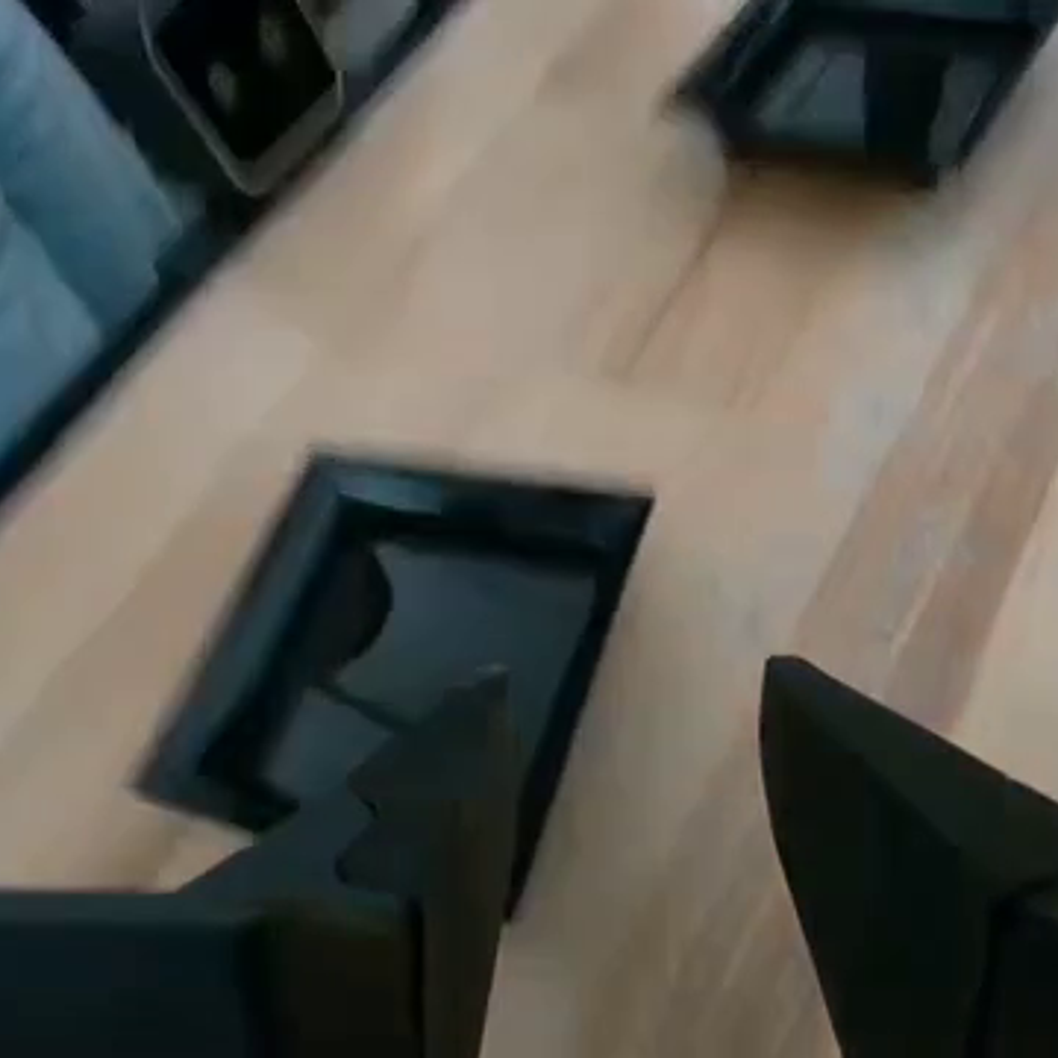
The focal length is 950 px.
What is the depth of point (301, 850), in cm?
6.3
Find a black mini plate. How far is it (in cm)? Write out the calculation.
Location: (865, 83)
Edges: (680, 92), (1009, 92)
Apparent size = 1009 - 680 = 329 px
Actual size: about 6.2 cm
Distance from the camera = focal length * actual size / apparent size = 950 * 6.2 / 329 = 17.9 cm
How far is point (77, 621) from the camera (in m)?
0.180
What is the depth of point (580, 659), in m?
0.137
